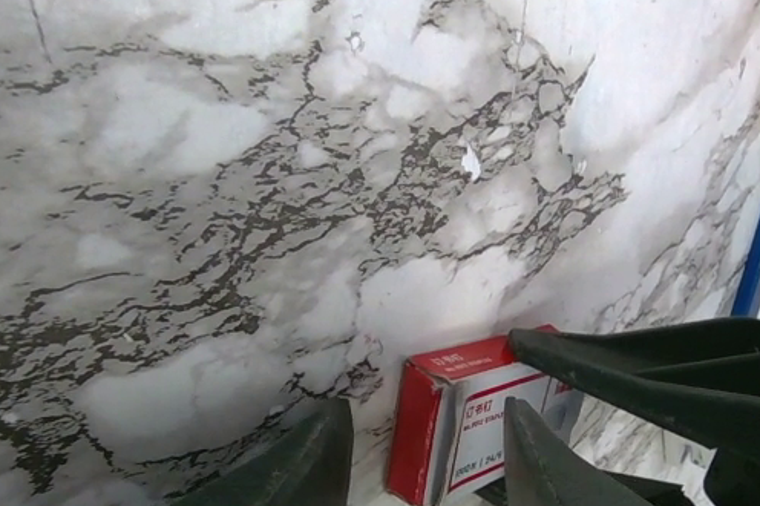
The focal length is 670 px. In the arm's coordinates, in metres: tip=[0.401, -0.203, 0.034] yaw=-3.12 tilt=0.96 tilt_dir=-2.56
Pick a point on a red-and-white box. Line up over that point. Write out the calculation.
Red-and-white box: at (463, 377)
Spot straight below the gripper: (372, 388)
Gap right in the image: about 0.019 m
Gap up in the image: about 0.000 m
Image right, in the arm's axes = (cos(yaw), sin(yaw)) = (cos(-3.12), sin(-3.12)) = (-1.000, -0.022)
Image up, in the arm's axes = (-sin(yaw), cos(yaw)) = (0.022, -1.000)
Move = gap right * image right + gap up * image up = 0.019 * (-1.000, -0.022) + 0.000 * (0.022, -1.000) = (-0.019, 0.000) m
New position = tip + move = (0.401, -0.203) + (-0.019, 0.000) = (0.382, -0.203) m
Length of the move = sqrt((-0.019)^2 + 0.000^2) = 0.019 m
Already lined up (within 0.02 m)? 0.019 < 0.02, so yes
